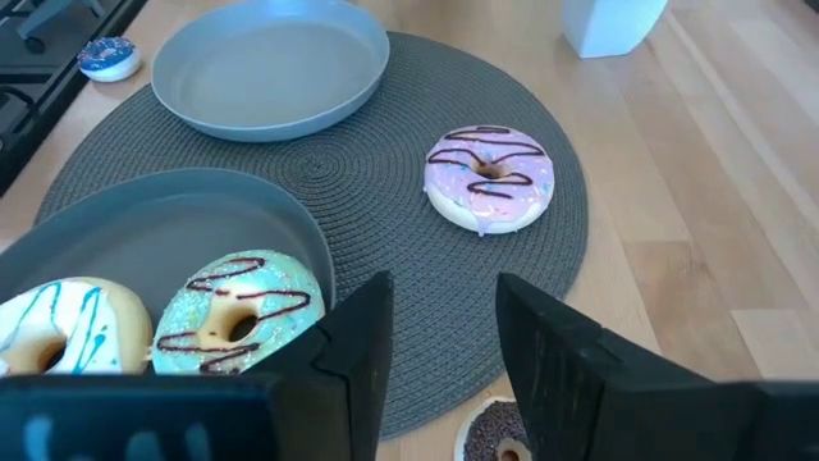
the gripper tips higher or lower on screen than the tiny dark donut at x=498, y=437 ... higher
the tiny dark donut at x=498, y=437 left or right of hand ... right
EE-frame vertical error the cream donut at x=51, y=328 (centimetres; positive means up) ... -5
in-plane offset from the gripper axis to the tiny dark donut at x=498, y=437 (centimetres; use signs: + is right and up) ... [3, -9]
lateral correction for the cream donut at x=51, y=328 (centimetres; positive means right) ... -18
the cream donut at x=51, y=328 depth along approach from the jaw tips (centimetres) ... 7
